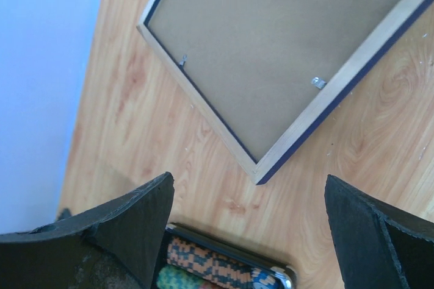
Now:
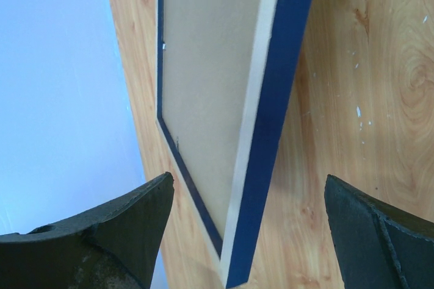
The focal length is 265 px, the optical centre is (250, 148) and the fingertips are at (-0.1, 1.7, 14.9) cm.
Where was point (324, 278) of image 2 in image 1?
[252, 207]
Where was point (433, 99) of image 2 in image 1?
[402, 92]
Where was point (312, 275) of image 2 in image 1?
[242, 202]
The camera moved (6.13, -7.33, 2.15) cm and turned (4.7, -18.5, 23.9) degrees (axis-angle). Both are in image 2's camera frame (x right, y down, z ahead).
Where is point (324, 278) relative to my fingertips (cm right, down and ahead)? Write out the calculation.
Same point in image 1: (252, 207)
Lens distortion: small
Without the rotation = (252, 207) rotated by (-4.7, 18.5, -23.9) degrees = (371, 210)
Shift in y = 210 − 278 = -68 px
Pixels from centre = 210 − 148 = 62 px
Depth = (focal length × move down − pixels from centre × move ahead) / shift = (265 × (-7.33) − 62 × 2.15) / (-68) = (-1942.45 − 133.3) / (-68) = -2075.75 / (-68) = 30.5 cm
Right of the camera ≈ 8.5 cm
Down from the camera ≈ 15.2 cm
From the fingertips = (right, down, depth) − fingertips = (8.5, 15.2, 30.5) − (-0.1, 1.7, 14.9) = (8.6, 13.5, 15.6) cm
Between the fingers? no
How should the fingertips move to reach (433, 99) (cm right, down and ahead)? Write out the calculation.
Same point in image 1: (402, 92)
Lens distortion: small
Without the rotation = (402, 92) rotated by (-4.7, 18.5, -23.9) degrees = (492, 12)
Shift in y = 12 − 99 = -87 px
Pixels from centre = 12 − 148 = -136 px
Depth = (focal length × move down − pixels from centre × move ahead) / shift = (265 × (-7.33) − (-136) × 2.15) / (-87) = (-1942.45 − (-292.4)) / (-87) = -1650.05 / (-87) = 19.0 cm
Right of the camera ≈ 13.3 cm
Down from the camera ≈ -3.5 cm
From the fingertips = (right, down, depth) − fingertips = (13.3, -3.5, 19.0) − (-0.1, 1.7, 14.9) = (13.4, -5.2, 4.1) cm
Between the fingers? no
